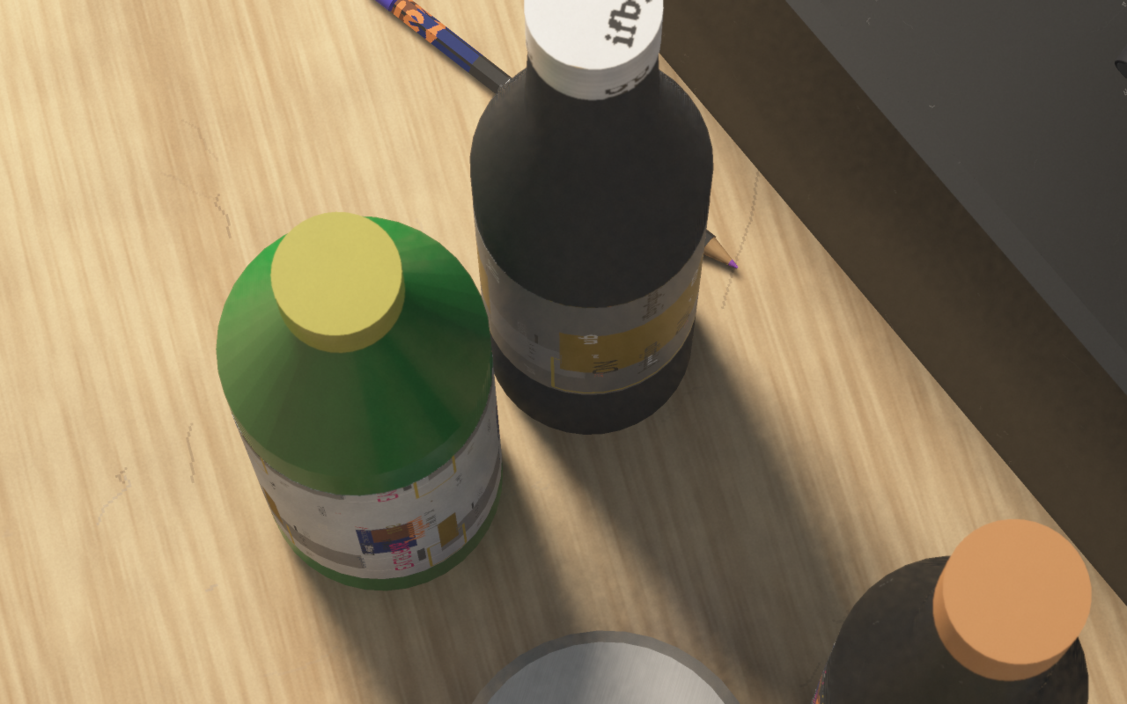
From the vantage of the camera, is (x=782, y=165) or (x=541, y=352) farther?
(x=782, y=165)

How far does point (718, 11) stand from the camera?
0.803m

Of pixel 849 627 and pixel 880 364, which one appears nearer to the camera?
pixel 849 627

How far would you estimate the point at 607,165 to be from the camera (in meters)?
0.676

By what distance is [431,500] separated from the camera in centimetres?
75.0

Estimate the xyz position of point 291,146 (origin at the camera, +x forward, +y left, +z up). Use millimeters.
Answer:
(868, 81, 61)

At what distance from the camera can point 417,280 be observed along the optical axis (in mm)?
698

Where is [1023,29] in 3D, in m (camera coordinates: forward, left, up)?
(0.875, -0.138, 0.097)

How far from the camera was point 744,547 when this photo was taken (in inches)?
32.67

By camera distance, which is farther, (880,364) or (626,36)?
(880,364)

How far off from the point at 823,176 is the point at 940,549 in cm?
11.2

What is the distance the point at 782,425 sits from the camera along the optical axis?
0.841 metres

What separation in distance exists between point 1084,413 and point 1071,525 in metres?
0.076

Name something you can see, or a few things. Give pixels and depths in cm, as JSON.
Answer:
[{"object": "bottle", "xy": [365, 399], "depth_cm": 69.3}]

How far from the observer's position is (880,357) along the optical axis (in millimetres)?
847

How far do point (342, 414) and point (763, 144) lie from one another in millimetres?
199

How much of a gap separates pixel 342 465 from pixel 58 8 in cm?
24.0

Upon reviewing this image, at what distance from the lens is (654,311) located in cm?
74.9
